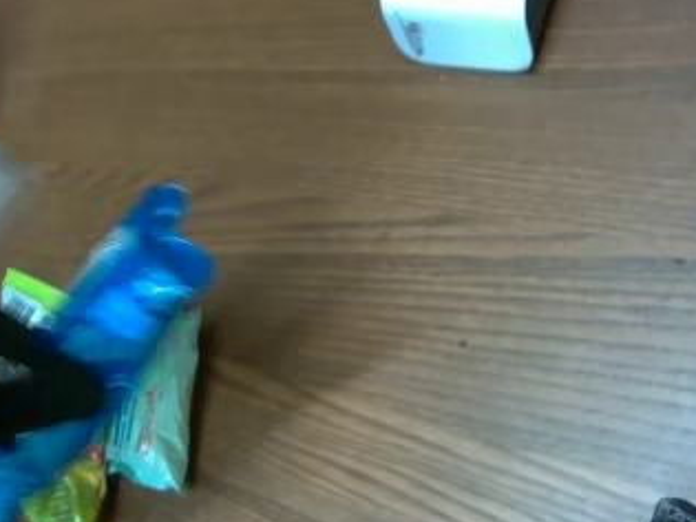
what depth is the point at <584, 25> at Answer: Approx. 16.9 in
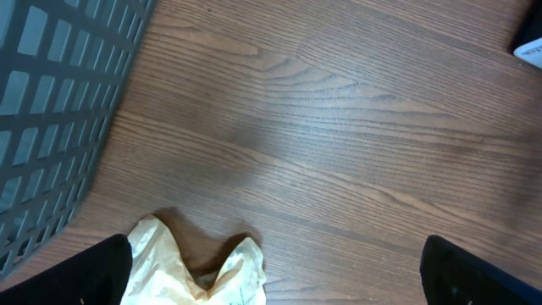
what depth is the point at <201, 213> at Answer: Approx. 14.3 in
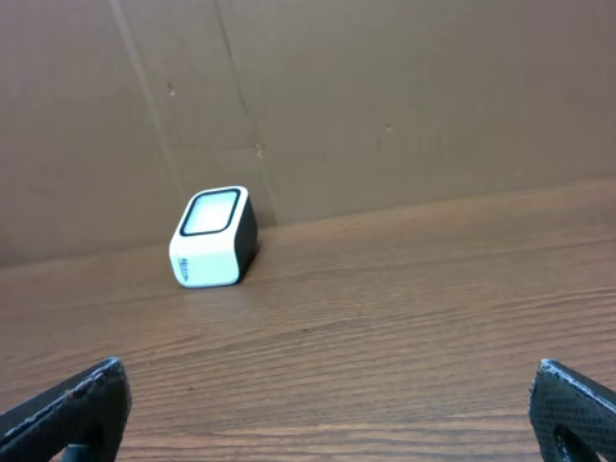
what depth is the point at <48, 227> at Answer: Approx. 29.2 in
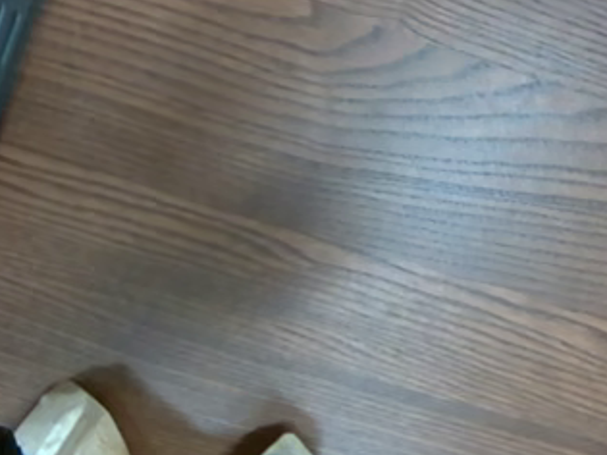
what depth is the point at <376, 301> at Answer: Approx. 14.2 in
